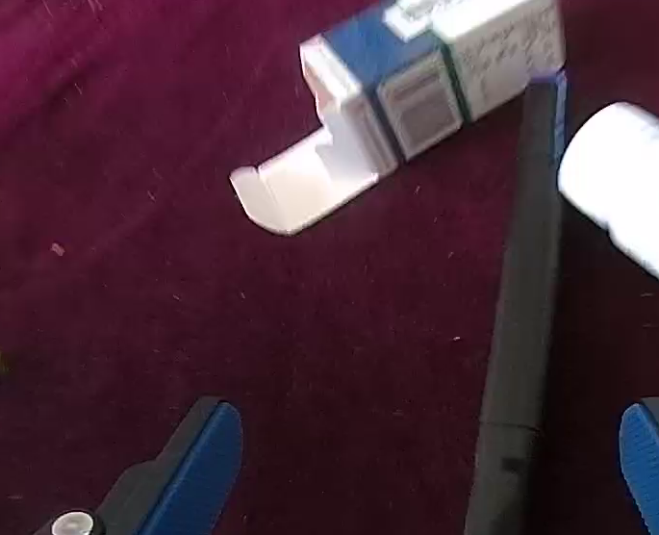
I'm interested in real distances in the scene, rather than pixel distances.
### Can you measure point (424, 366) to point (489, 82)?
9.0cm.

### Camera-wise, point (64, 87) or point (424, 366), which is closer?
Point (424, 366).

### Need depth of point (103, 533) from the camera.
7.7cm.

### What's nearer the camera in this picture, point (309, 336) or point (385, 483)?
Point (385, 483).

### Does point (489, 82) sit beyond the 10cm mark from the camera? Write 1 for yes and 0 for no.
1

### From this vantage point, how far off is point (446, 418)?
14.2cm.

